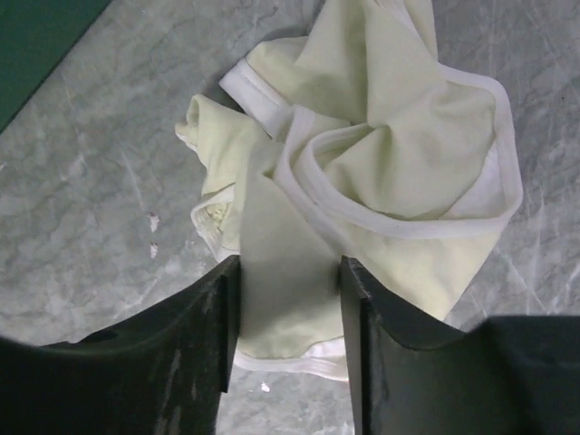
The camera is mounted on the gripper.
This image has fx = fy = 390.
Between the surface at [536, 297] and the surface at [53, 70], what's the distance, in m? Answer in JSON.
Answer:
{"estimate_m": 0.250}
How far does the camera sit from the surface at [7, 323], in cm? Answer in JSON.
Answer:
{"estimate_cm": 22.4}
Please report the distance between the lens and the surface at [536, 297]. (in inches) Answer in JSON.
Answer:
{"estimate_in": 7.2}
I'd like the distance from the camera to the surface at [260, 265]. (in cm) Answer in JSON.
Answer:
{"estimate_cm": 14.3}
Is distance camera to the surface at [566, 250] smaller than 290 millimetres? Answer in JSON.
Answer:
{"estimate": true}
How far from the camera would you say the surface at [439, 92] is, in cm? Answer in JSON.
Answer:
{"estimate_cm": 14.8}
